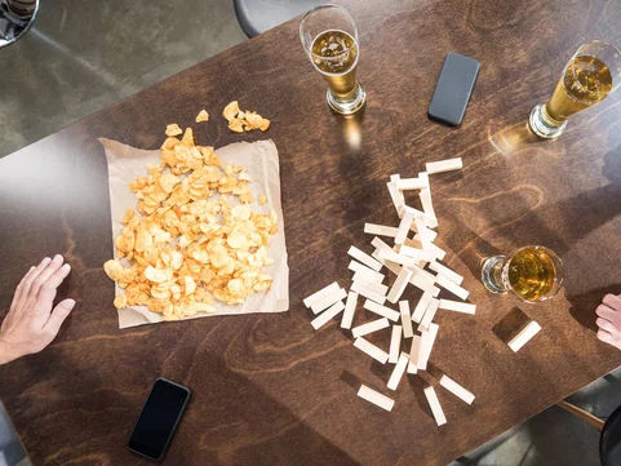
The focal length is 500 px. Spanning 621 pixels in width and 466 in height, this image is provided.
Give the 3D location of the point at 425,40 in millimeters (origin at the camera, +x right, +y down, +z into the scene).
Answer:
(351, -589, 1548)

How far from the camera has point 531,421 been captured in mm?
2399

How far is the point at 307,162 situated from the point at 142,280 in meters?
0.61

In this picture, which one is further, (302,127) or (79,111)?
(79,111)

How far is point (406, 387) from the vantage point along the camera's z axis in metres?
1.45

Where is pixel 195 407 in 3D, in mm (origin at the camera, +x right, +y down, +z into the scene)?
(-336, 509, 1469)

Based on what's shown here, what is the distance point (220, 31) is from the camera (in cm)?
278

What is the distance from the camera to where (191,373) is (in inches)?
58.4

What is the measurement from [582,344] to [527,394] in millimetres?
214

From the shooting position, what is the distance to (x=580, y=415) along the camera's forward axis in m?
2.04

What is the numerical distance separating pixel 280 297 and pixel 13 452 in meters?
1.15

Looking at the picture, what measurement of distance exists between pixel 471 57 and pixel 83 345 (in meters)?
1.46

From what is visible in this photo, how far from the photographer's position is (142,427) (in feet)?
4.78

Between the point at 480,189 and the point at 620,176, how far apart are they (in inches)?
15.8

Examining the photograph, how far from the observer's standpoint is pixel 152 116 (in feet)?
5.13

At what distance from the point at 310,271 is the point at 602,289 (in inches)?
33.0

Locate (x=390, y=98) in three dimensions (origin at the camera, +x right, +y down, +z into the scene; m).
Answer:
(0.24, -0.41, 1.54)

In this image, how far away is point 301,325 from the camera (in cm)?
148

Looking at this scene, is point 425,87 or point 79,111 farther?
point 79,111

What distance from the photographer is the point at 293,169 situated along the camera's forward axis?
1537 mm
